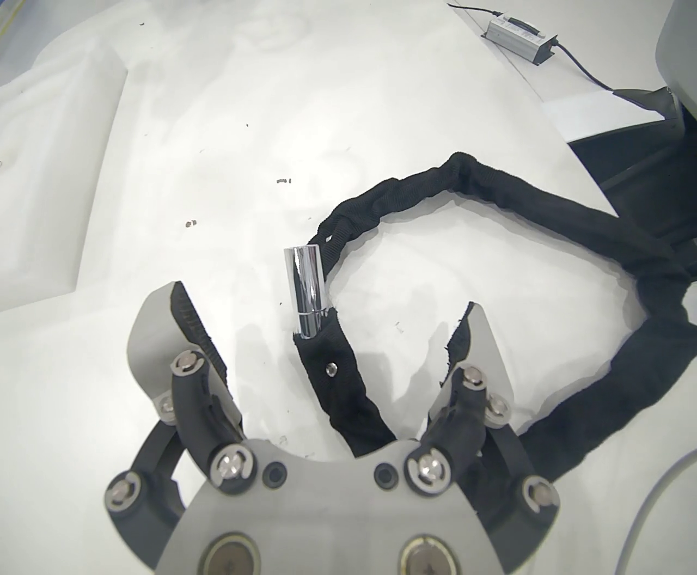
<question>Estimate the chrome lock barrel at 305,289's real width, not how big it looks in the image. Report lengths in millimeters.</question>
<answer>about 17 mm</answer>
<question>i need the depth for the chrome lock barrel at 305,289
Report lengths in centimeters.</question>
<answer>about 12.5 cm</answer>
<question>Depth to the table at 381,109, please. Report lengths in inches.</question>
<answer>about 8.3 in</answer>
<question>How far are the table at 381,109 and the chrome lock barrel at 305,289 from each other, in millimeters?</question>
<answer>about 182 mm</answer>
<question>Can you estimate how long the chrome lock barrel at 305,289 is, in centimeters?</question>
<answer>about 4.3 cm</answer>
